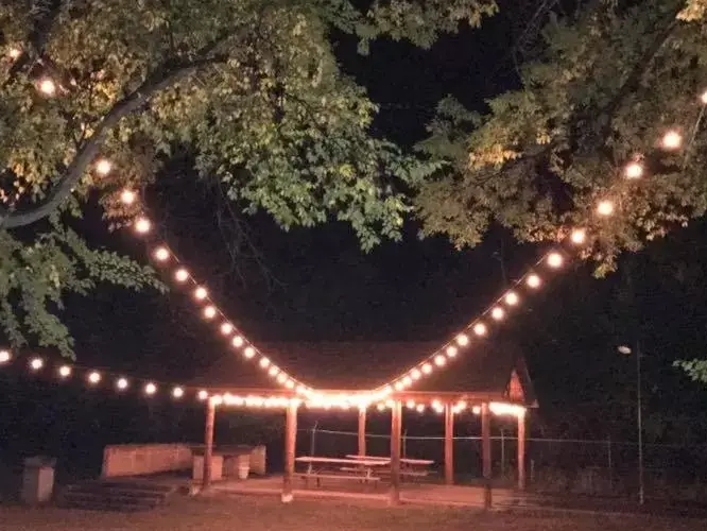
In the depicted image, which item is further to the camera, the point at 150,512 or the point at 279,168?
the point at 150,512

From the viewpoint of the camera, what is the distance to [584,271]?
29920 millimetres

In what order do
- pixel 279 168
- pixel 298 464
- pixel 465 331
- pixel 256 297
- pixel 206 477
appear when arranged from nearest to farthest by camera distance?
pixel 279 168, pixel 465 331, pixel 206 477, pixel 298 464, pixel 256 297

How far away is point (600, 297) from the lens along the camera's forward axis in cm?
2958

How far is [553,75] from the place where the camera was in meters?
10.6

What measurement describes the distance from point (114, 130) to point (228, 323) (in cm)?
781

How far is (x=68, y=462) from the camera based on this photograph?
28122 millimetres

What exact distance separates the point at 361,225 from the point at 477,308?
24.8 m

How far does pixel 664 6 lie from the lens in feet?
32.3

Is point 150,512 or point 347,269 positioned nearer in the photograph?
point 150,512

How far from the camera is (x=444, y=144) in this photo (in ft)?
37.8

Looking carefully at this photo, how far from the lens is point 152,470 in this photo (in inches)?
891

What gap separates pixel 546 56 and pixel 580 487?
45.1 ft

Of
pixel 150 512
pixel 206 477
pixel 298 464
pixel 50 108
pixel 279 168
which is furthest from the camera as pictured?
pixel 298 464

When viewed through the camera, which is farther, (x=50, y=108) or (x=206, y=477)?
(x=206, y=477)

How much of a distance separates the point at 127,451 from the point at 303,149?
1300cm

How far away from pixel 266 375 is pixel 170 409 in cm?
939

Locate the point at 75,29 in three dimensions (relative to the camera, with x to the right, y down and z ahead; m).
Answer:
(-2.08, -1.77, 8.21)

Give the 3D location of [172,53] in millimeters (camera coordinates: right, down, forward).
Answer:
(-1373, -1607, 8330)

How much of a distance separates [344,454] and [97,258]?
18.0 meters

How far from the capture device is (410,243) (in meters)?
35.7

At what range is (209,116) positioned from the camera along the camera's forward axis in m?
10.0

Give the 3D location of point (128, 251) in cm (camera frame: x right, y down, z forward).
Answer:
(-478, -31, 2342)
